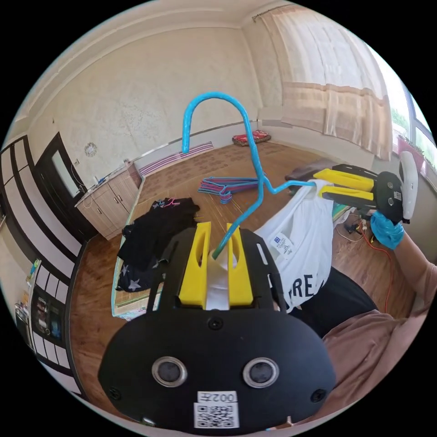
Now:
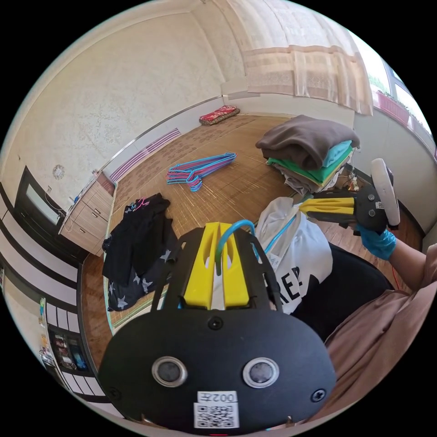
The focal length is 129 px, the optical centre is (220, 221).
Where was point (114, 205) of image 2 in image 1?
[139, 196]
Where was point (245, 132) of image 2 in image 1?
[274, 160]
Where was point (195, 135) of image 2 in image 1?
[226, 152]
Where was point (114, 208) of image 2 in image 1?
[140, 200]
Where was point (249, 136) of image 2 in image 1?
[276, 165]
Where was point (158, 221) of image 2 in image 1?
[187, 221]
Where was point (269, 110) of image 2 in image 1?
[298, 143]
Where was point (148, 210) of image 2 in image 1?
[178, 210]
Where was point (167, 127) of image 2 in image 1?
[202, 138]
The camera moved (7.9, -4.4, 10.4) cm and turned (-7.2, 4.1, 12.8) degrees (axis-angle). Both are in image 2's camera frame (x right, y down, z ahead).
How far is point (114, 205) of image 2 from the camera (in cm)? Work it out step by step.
Same point in image 1: (139, 196)
Lens distortion: too large to triangulate
Estimated depth ≈ 122.9 cm
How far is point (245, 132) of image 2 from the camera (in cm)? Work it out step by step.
Same point in image 1: (274, 160)
Lens distortion: too large to triangulate
Estimated depth ≈ 111.6 cm
